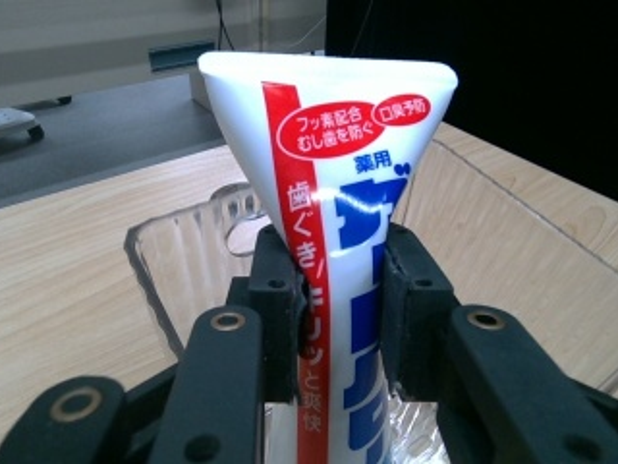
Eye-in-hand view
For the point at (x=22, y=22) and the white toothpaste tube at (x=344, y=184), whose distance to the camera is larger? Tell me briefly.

I think the point at (x=22, y=22).

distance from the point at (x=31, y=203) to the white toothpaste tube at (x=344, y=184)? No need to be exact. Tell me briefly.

~29 cm

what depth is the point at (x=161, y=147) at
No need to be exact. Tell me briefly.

153 cm from the camera.

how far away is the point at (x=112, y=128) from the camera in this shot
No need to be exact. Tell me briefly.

About 162 cm from the camera.

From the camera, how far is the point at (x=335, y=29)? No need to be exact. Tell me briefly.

It's roughly 122 cm from the lens.

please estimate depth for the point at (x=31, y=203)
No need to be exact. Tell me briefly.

That's 29 cm.

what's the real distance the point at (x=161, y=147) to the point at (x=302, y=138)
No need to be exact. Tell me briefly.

About 157 cm.

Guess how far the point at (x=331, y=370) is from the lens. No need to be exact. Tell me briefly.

The point at (x=331, y=370) sits about 9 cm away.

